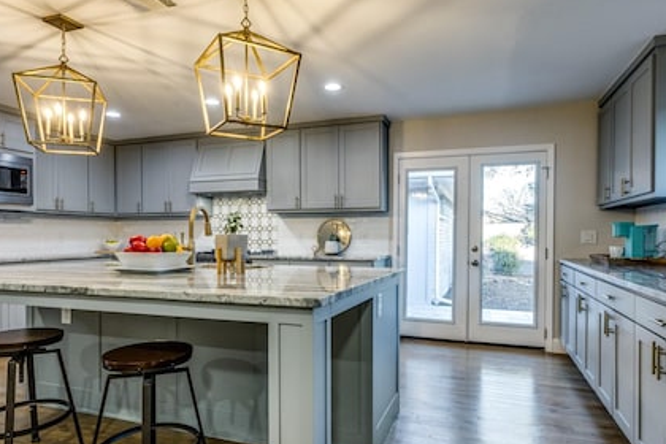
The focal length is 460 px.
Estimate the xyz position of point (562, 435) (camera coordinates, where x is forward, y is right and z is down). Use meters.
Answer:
(2.61, 1.32, 1.24)

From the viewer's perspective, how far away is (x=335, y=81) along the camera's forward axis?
3.83 m

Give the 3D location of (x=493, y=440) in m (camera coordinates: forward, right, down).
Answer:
(2.54, 0.91, 1.24)

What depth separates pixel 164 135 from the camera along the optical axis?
19.2 feet

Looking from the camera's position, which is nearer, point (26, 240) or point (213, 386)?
point (213, 386)

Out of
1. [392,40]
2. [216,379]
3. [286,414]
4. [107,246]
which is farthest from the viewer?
[107,246]

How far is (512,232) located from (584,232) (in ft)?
2.09

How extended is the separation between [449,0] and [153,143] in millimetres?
4488

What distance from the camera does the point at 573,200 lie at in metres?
4.49

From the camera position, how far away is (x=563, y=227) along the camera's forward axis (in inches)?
177

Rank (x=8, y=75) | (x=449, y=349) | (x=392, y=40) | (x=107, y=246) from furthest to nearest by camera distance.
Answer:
(x=107, y=246), (x=449, y=349), (x=8, y=75), (x=392, y=40)

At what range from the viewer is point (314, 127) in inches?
201

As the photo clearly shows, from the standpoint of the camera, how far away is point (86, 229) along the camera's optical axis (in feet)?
19.4

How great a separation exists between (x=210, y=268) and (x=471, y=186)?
307 centimetres

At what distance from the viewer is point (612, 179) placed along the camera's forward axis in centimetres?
386

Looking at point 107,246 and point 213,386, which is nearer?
point 213,386

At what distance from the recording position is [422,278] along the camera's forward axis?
16.4 feet

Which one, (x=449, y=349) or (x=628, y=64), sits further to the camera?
(x=449, y=349)

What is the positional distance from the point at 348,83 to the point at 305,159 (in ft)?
4.68

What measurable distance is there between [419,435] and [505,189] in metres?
2.93

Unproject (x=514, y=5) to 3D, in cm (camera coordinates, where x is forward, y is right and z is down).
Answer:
(262, 101, -119)

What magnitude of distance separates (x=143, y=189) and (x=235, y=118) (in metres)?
4.42

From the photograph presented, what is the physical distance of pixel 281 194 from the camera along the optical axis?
5.24 m
